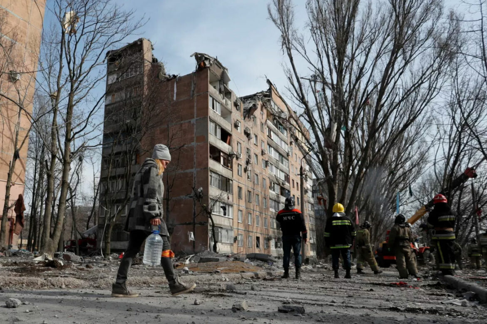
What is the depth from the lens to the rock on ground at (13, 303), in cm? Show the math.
Edge pixels: (4, 302), (21, 303)
Physical span across the line of sight ≈ 14.9 cm
Span in the image = sqrt((21 - 4)^2 + (303 - 302)^2) = 17 px
Focal length ≈ 370 px
Distance from the camera = focal length * physical span / span in the image = 370 * 14.9 / 17 = 324.3 cm
